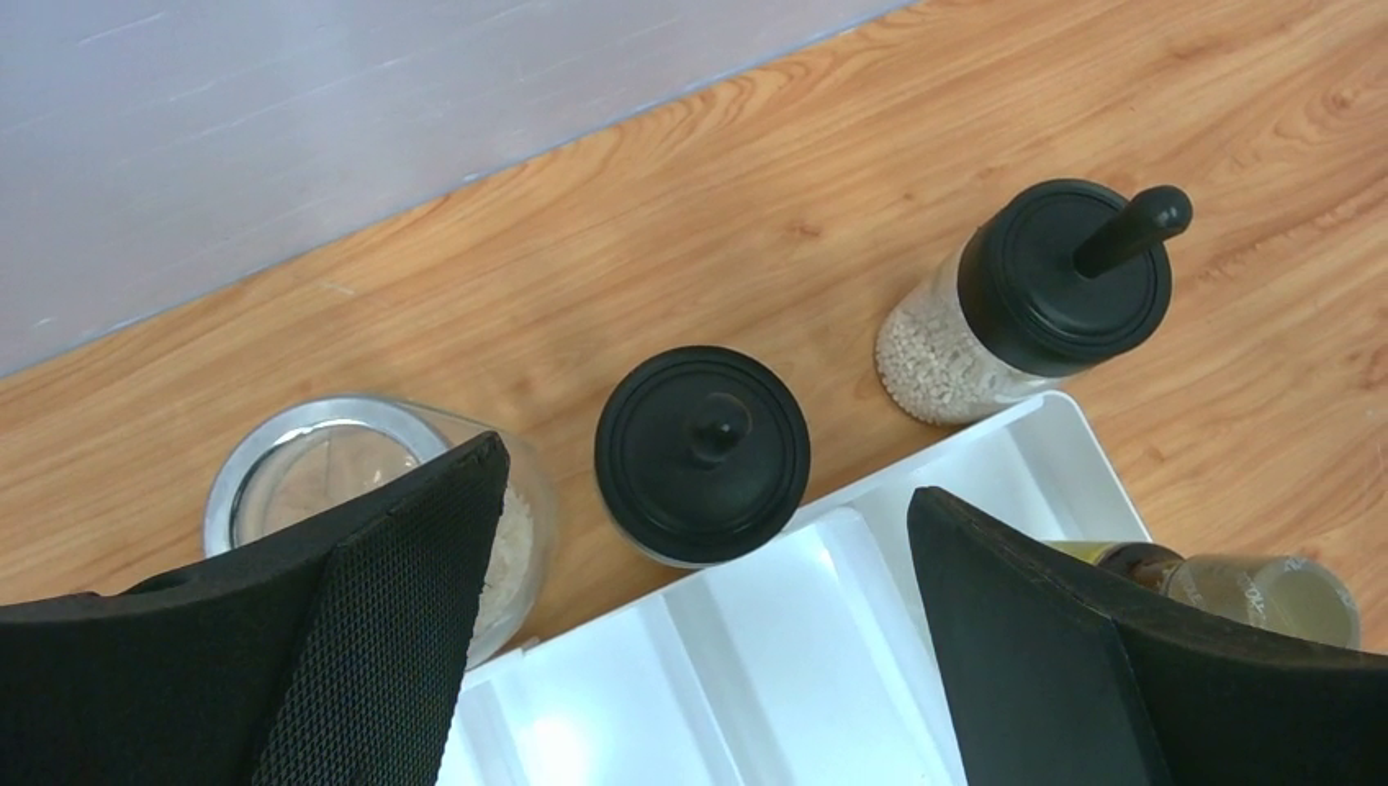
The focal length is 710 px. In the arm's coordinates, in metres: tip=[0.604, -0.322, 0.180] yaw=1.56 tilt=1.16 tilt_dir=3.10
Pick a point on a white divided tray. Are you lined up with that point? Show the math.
White divided tray: at (753, 678)
Spot straight below the gripper: (691, 514)
Error right in the picture: about 0.033 m
Error up in the picture: about -0.051 m
Picture right, in the arm's axes = (cos(yaw), sin(yaw)) = (cos(1.56), sin(1.56)) = (0.011, 1.000)
Picture up, in the arm's axes = (-sin(yaw), cos(yaw)) = (-1.000, 0.011)
Move = error right * picture right + error up * picture up = 0.033 * (0.011, 1.000) + (-0.051) * (-1.000, 0.011) = (0.051, 0.032) m
Target = tip + move = (0.604, -0.322) + (0.051, 0.032) = (0.655, -0.290) m
Distance to move = sqrt(0.051^2 + 0.032^2) = 0.060 m
Lined up (within 0.02 m)? 0.060 >= 0.02, so no
